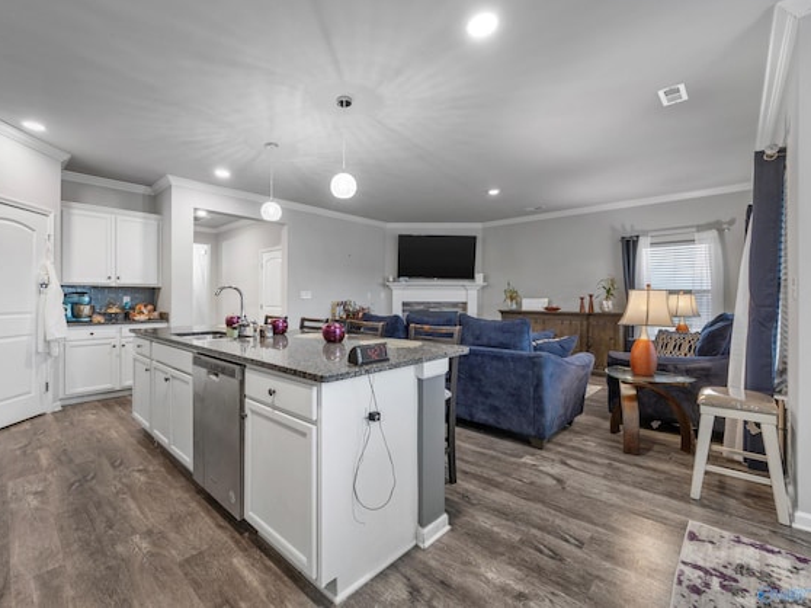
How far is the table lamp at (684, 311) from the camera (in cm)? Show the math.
Endpoints: (678, 290), (687, 332)
Physical span ≈ 39.4 cm
Span in the image = √((687 - 678)² + (332 - 290)²) = 43 px
Focal length ≈ 390 px
Depth = focal length × physical span / span in the image = 390 × 39.4 / 43 = 357.3 cm
